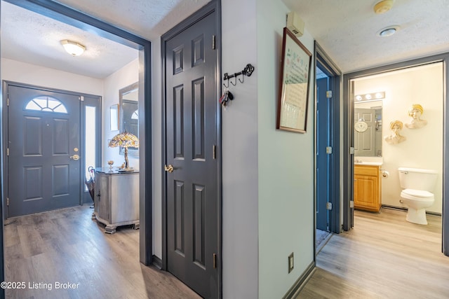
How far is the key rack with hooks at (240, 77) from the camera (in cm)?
132.6
